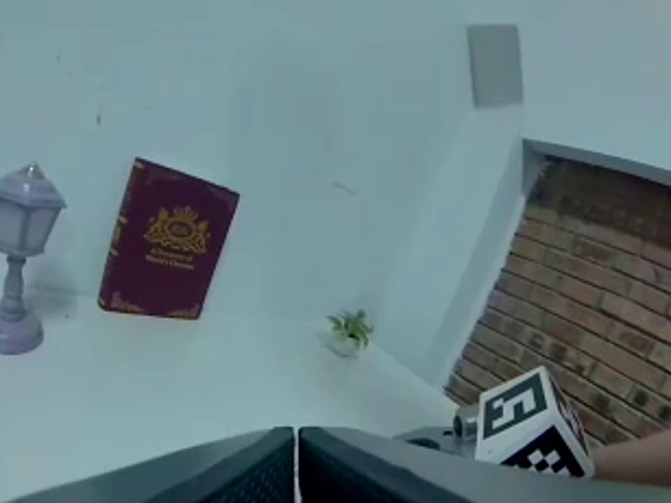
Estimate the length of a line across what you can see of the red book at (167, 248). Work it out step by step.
Actual span ~ 16.3 cm
Opposite edges: (114, 231), (217, 265)
Span in the image = sqrt((217 - 114)**2 + (265 - 231)**2) = 108 px
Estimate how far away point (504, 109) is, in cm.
76.6
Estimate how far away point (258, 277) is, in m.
0.624
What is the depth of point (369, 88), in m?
0.606
